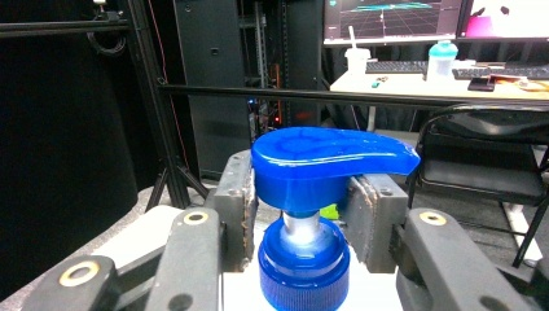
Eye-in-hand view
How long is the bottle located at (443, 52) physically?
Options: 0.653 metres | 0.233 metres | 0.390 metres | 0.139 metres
0.139 metres
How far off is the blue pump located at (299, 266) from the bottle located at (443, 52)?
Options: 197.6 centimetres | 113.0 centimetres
113.0 centimetres
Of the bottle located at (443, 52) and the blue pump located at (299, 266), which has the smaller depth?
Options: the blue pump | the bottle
the blue pump
